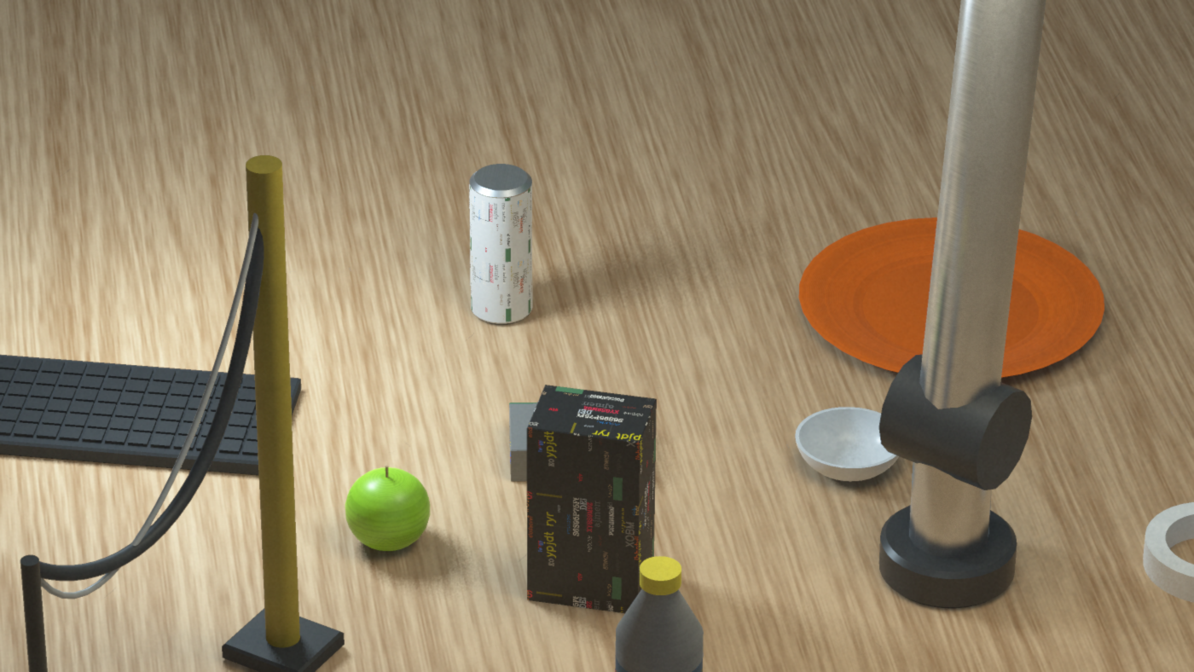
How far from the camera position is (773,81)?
162.67 inches

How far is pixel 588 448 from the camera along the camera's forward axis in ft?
10.971

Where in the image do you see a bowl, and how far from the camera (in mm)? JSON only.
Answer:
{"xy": [843, 443], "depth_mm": 3611}

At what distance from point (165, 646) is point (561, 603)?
31.0 centimetres

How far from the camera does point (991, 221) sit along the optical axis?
129.03 inches

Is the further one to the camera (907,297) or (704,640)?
(907,297)

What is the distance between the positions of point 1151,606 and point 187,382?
2.709 feet

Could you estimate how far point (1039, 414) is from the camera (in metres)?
3.659

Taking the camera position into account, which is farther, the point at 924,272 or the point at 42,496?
the point at 924,272

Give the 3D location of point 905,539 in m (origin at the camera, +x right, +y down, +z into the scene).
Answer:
(0.242, 0.159, 3.446)

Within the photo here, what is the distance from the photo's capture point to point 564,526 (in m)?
3.388

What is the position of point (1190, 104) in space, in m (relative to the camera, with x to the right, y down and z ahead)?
(0.553, -0.216, 4.100)

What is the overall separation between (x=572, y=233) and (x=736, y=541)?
1.603ft

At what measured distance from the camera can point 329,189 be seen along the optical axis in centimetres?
396.0

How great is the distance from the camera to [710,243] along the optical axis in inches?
152.97

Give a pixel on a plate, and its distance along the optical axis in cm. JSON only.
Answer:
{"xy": [891, 291], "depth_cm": 381.3}

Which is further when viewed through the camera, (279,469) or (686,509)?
(686,509)

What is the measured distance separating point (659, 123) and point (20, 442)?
2.506 ft

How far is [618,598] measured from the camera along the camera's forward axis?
3.413 m
